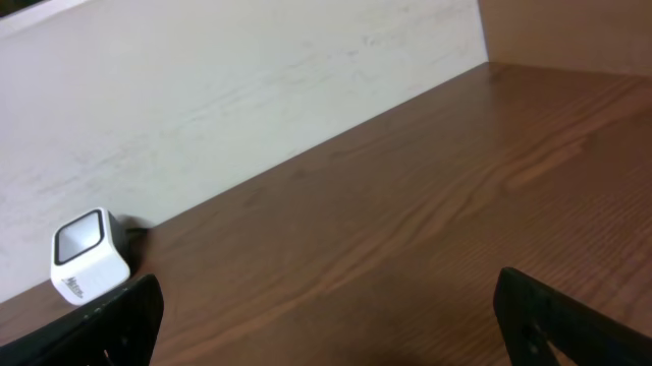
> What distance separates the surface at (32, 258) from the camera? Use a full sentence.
The photo places the surface at (32, 258) at a depth of 564 mm.
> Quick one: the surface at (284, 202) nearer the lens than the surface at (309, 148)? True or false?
true
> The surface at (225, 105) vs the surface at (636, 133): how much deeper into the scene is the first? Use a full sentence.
The surface at (225, 105) is more remote from the camera than the surface at (636, 133) by 211 mm.
